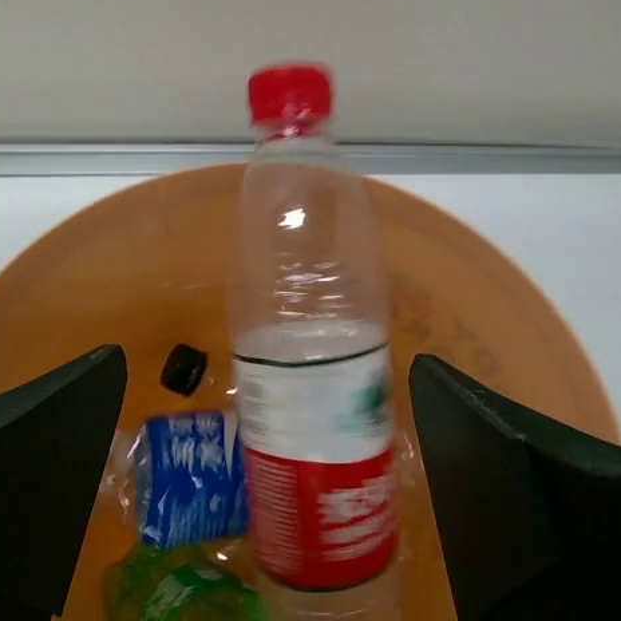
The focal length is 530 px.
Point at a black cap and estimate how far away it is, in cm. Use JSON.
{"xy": [184, 368], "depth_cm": 32.6}
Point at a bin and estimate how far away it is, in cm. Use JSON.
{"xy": [20, 293], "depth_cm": 20.1}
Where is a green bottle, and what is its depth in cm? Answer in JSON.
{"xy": [173, 586], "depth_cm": 24.7}
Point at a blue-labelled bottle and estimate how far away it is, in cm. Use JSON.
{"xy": [185, 477], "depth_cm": 26.3}
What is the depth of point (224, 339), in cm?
33.8
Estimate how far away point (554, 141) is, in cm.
58.8
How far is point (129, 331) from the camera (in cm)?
28.0
